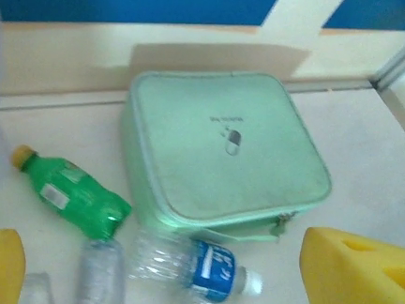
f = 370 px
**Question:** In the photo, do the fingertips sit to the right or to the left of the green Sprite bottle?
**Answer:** Right.

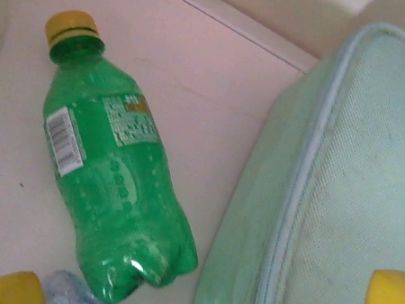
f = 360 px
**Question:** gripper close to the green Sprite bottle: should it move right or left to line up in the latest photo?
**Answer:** Left.

